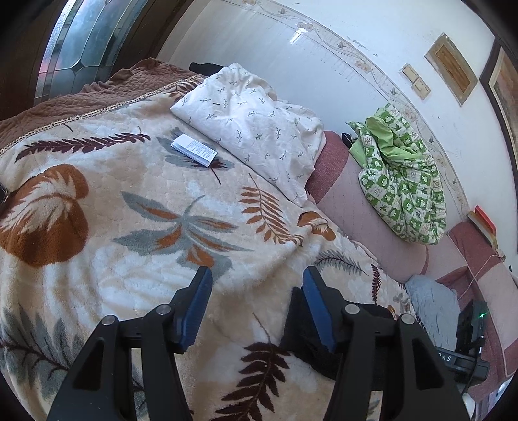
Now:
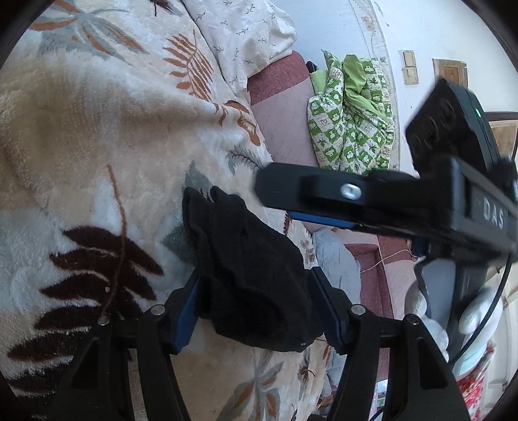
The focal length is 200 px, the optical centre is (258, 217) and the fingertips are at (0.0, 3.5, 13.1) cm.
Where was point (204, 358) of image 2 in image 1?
[316, 393]
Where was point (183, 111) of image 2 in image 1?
[278, 264]
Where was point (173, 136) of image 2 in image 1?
[276, 278]
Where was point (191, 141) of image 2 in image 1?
[287, 273]
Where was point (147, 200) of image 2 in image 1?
[275, 322]
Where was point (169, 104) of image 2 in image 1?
[271, 268]
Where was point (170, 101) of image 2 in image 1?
[271, 266]
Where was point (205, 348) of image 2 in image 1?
[317, 387]
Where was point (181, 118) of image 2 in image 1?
[278, 267]
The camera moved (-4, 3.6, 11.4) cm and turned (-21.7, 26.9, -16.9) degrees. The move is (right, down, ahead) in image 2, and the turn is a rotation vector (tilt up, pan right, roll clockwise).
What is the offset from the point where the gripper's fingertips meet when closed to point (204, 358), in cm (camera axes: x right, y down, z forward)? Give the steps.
Same point in image 1: (316, 393)
Lens distortion: too large to triangulate
Estimated depth: about 11.3 cm
Right of the camera: about -3.8 cm
Down from the camera: about 10.1 cm
From the fingertips = (right, down, depth) - fingertips = (-3.8, 10.1, 11.3) - (0.0, 3.5, 13.1) = (-3.8, 6.6, -1.8) cm
Would closing now pinch that exact spot? no
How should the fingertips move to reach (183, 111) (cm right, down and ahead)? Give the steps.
Same point in image 1: (278, 264)
Lens distortion: too large to triangulate
Estimated depth: about 13.7 cm
Right of the camera: about -6.0 cm
Down from the camera: about -8.7 cm
From the fingertips = (right, down, depth) - fingertips = (-6.0, -8.7, 13.7) - (0.0, 3.5, 13.1) = (-6.0, -12.2, 0.6) cm
Would closing now pinch that exact spot? no
